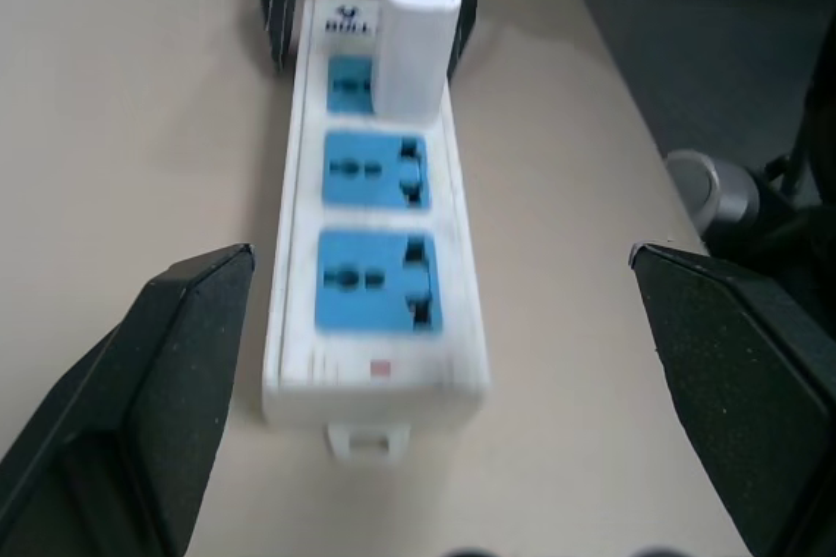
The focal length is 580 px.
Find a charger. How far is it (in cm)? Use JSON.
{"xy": [416, 28], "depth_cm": 16.7}
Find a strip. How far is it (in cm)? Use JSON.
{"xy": [377, 292], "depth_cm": 15.4}
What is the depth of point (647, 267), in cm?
9.8
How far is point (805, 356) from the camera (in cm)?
6.4
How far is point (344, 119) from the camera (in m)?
0.194
